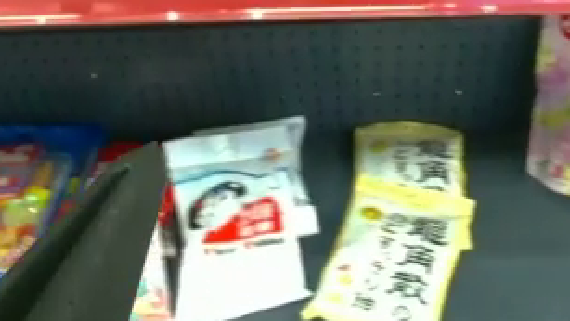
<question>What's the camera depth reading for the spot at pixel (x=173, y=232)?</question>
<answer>67.3 centimetres</answer>
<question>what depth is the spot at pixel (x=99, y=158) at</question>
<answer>79.3 centimetres</answer>
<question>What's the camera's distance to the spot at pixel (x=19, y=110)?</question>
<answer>81.0 centimetres</answer>
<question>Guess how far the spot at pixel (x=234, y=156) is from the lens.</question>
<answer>70.6 centimetres</answer>
